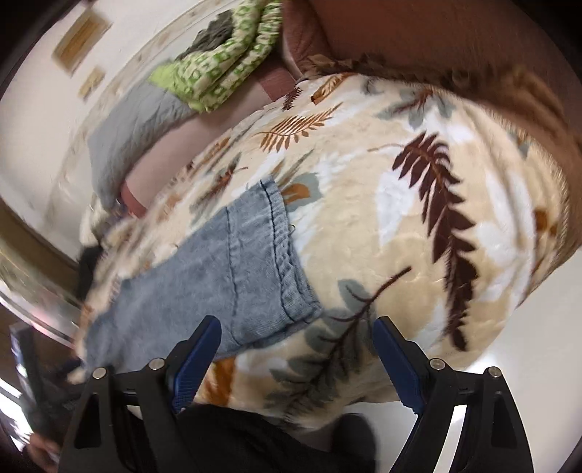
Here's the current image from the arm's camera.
Comparing the surface at (417,233) and the surface at (384,340), the more distant object is the surface at (417,233).
The surface at (233,212) lies at roughly 24 centimetres from the camera.
Going straight from the surface at (417,233) to the surface at (167,163) covers 81 centimetres.
